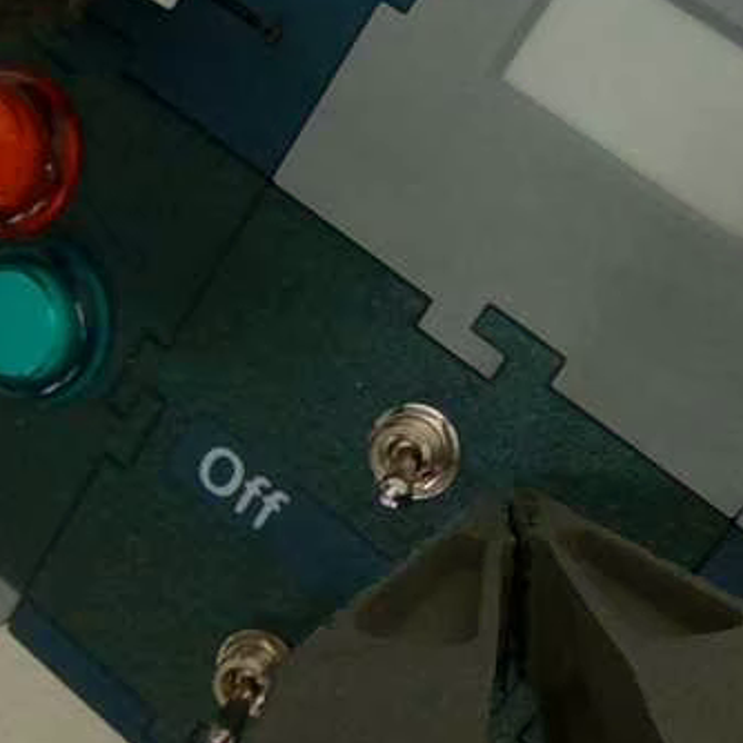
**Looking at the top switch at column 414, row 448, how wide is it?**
1.7 cm

